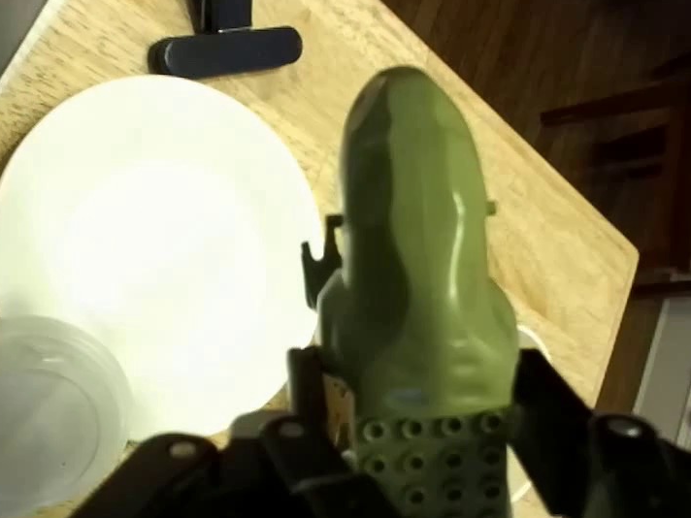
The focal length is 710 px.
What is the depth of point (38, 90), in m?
0.321
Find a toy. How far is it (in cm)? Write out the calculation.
Position in the image: (413, 249)
Opposite edges: (317, 333), (506, 297)
Size in the image = √((506 - 317)² + (333 - 297)²) = 192 px
Real size ≈ 4.1 cm
Distance = focal length × real size / size in the image = 710 × 4.1 / 192 = 15.2 cm
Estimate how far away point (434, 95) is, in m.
0.147
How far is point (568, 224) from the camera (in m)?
0.530
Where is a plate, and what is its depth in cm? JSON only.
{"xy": [156, 239], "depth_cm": 34.9}
